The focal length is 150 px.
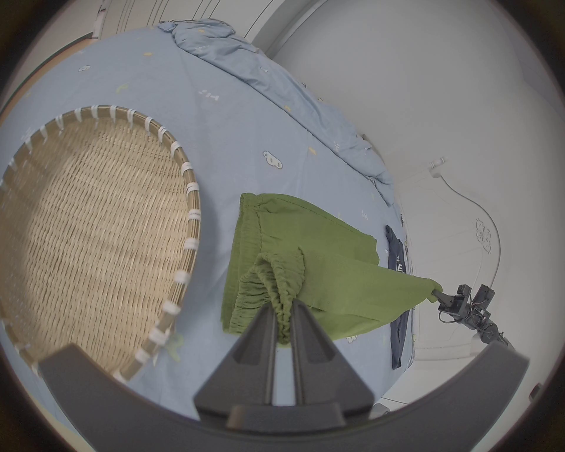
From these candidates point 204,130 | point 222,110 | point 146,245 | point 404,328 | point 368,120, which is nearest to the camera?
point 146,245

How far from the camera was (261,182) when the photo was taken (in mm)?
281

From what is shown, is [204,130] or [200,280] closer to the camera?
[200,280]

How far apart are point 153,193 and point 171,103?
0.724ft

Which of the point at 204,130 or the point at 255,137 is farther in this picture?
the point at 255,137

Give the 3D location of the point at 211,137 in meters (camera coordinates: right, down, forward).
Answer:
(-0.132, -0.164, 0.241)

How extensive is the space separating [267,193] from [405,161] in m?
1.661

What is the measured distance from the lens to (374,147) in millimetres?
1402

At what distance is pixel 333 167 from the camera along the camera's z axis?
0.504 meters

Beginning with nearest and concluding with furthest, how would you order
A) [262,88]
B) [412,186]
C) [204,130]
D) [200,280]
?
1. [200,280]
2. [204,130]
3. [262,88]
4. [412,186]

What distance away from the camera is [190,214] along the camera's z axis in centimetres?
12.2

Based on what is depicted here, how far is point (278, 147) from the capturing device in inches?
13.73

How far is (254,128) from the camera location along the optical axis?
0.320m

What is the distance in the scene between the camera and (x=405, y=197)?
104.8 centimetres

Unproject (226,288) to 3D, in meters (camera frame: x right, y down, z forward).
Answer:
(-0.071, 0.078, 0.177)

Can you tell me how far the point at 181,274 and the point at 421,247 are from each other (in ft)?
4.131

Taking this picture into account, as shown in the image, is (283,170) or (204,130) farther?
(283,170)

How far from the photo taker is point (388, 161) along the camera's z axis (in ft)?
4.603

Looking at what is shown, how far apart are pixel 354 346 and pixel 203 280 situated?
38.5 cm

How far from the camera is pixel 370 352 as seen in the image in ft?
1.082

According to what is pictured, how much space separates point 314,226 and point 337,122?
22.82 inches

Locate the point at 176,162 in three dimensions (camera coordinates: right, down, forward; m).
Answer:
(-0.118, -0.071, 0.140)

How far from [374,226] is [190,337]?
0.677 meters
